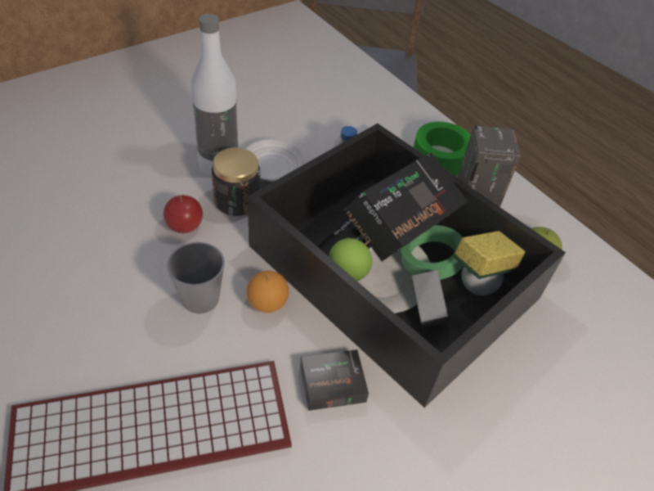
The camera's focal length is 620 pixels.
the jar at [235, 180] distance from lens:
1.04 meters.
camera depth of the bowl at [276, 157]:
1.21 meters.
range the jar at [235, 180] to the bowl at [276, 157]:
0.19 meters.
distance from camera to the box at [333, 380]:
0.88 meters.
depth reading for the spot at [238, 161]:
1.06 meters.
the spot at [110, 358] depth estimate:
0.90 meters.
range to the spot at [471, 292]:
1.03 meters.
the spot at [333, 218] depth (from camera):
1.12 meters.
